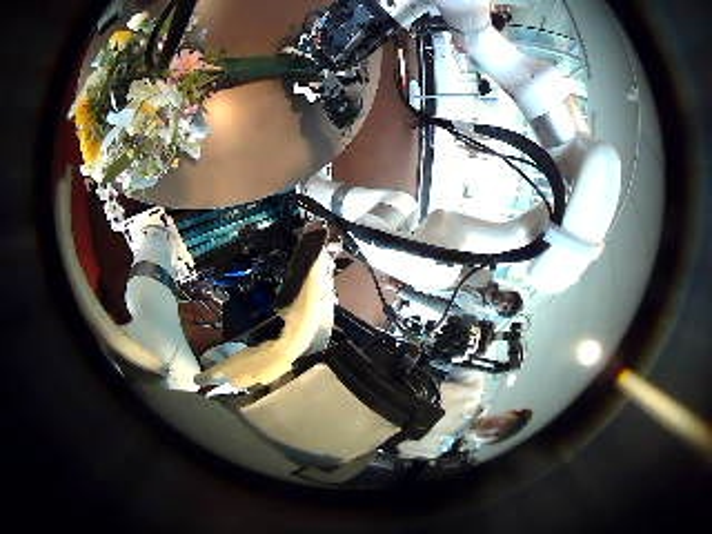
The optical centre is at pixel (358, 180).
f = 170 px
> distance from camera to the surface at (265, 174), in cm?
32.1 cm
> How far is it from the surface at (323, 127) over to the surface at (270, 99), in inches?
6.0 in
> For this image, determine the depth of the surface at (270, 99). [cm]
29.4 cm
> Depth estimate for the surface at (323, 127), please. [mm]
413 mm
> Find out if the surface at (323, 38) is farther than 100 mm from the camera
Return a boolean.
True
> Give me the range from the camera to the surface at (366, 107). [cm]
52.2 cm
